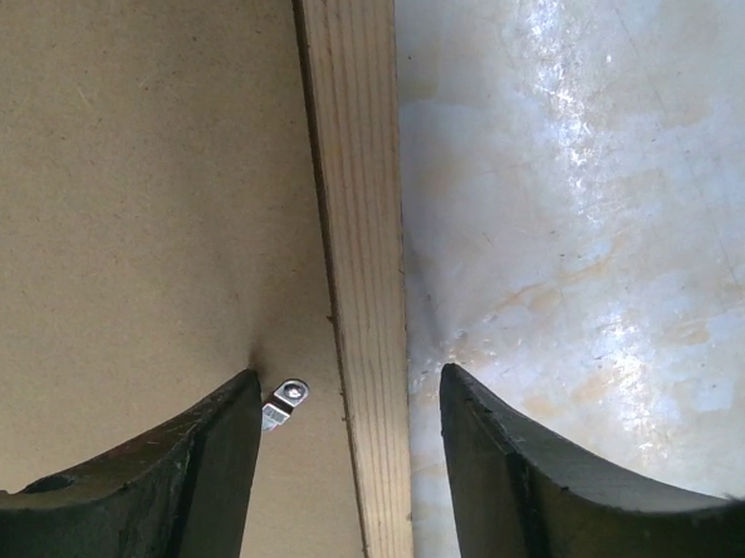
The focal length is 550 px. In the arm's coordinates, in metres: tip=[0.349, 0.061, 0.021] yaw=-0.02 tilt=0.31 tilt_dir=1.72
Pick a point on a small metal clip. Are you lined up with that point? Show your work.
Small metal clip: pixel (289, 395)
Spot straight below the gripper: (349, 360)
Gap right in the image: about -0.018 m
Gap up in the image: about -0.013 m
Image right, in the arm's axes = (cos(yaw), sin(yaw)) = (cos(-0.02), sin(-0.02)) = (1.000, -0.020)
Image up, in the arm's axes = (-sin(yaw), cos(yaw)) = (0.020, 1.000)
Move = gap right * image right + gap up * image up = -0.018 * (1.000, -0.020) + (-0.013) * (0.020, 1.000) = (-0.018, -0.013) m
Target = tip + move = (0.349, 0.061) + (-0.018, -0.013) = (0.331, 0.048) m
Length of the move = sqrt((-0.018)^2 + (-0.013)^2) = 0.022 m
Lined up (within 0.02 m)? 0.022 >= 0.02, so no
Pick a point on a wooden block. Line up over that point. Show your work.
Wooden block: pixel (348, 21)
Spot straight below the gripper: (349, 360)
Gap right in the image: about 0.000 m
Gap up in the image: about 0.086 m
Image right, in the arm's axes = (cos(yaw), sin(yaw)) = (cos(-0.02), sin(-0.02)) = (1.000, -0.020)
Image up, in the arm's axes = (-sin(yaw), cos(yaw)) = (0.020, 1.000)
Move = gap right * image right + gap up * image up = 0.000 * (1.000, -0.020) + 0.086 * (0.020, 1.000) = (0.002, 0.086) m
Target = tip + move = (0.349, 0.061) + (0.002, 0.086) = (0.351, 0.147) m
Length of the move = sqrt(0.002^2 + 0.086^2) = 0.086 m
Lined up to begin with (within 0.02 m)? 0.086 >= 0.02, so no
